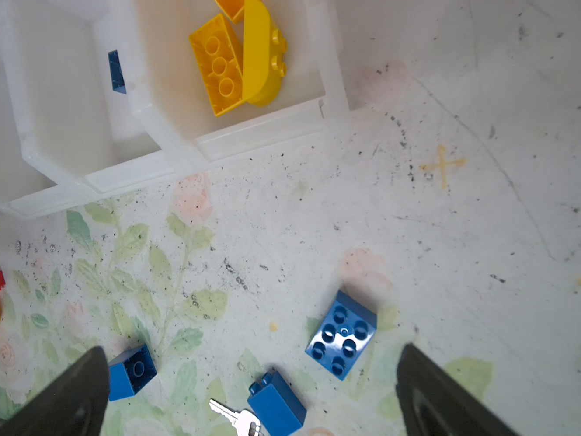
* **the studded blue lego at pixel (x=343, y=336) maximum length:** 5 cm.
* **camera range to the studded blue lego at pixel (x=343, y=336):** 21 cm.
